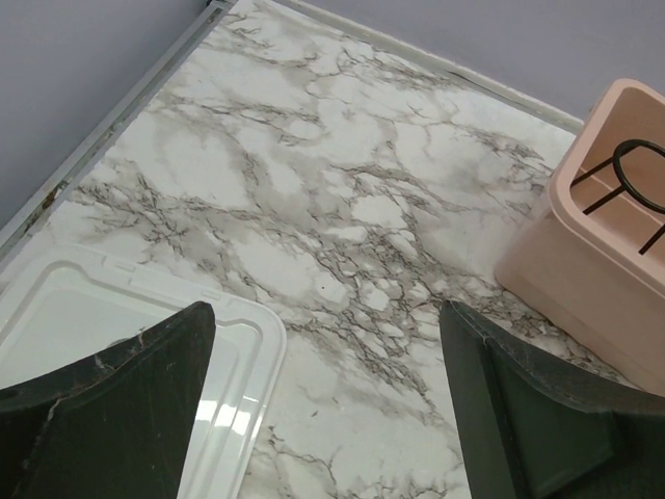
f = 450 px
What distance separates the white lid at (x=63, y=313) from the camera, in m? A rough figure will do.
The camera is 0.35 m from the white lid at (x=63, y=313).

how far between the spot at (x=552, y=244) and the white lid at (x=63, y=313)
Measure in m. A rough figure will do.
It comes to 0.39 m.

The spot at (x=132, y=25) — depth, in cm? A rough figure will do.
It's 49 cm away.

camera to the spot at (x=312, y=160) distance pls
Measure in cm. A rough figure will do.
Roughly 48 cm.

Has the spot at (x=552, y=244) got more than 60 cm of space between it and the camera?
No.

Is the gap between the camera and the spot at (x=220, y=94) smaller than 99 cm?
Yes.

